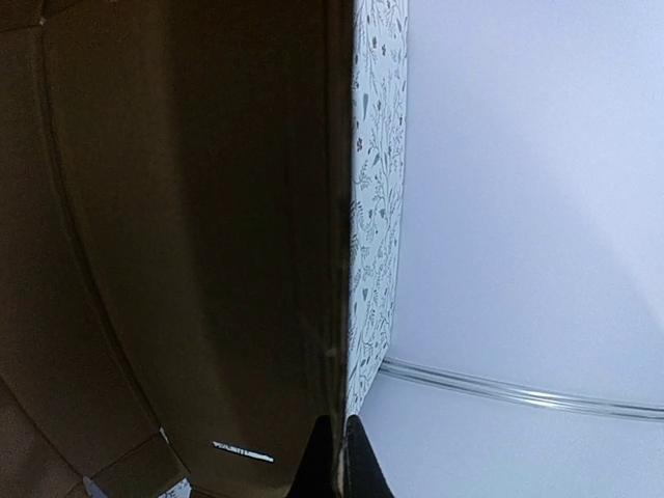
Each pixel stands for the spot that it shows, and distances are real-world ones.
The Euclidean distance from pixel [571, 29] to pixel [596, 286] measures 45.3cm.
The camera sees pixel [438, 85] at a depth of 51.8cm.
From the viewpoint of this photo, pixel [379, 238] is 51.8cm away.
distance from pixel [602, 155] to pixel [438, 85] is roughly 29.7cm
